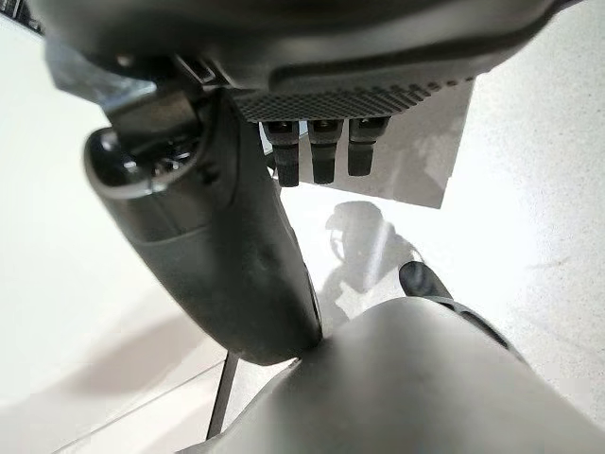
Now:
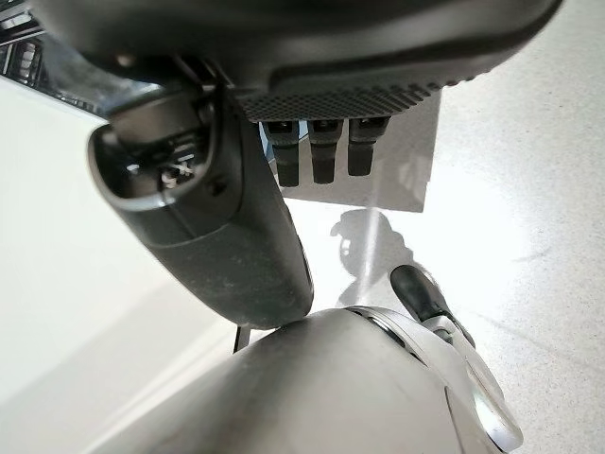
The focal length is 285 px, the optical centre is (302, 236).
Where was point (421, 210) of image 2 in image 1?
[437, 206]
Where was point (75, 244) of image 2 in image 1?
[82, 212]
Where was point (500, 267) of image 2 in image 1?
[514, 272]
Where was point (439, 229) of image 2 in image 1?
[455, 228]
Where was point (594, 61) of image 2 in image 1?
out of view
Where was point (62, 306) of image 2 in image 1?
[66, 276]
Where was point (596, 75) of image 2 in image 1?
out of view
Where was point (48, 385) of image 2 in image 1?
[47, 356]
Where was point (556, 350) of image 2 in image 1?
[561, 360]
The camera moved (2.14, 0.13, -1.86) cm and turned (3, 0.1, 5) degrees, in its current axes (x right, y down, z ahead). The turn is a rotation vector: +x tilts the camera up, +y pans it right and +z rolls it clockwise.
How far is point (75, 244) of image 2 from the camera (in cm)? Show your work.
Match in image 1: (82, 212)
Lens distortion: small
Corrected for the turn = (82, 212) rotated by (-3, -0.1, -5) degrees = (81, 246)
Shift in x = 81 − 75 = 6 px, too small to triangulate
Depth ≈ 33.3 cm
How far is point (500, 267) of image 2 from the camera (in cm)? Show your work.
Match in image 1: (514, 272)
Lens distortion: small
Corrected for the turn = (514, 272) rotated by (-3, -0.1, -5) degrees = (518, 268)
Shift in x = 518 − 500 = 18 px
Pixels from centre = 518 − 302 = 216 px
Depth = (focal length × move right − pixels from centre × move ahead) ÷ shift = (285 × 2.14 − 216 × (-1.86)) ÷ 18 = (609.9 − (-401.76)) ÷ 18 = 1011.66 ÷ 18 = 56.2 cm
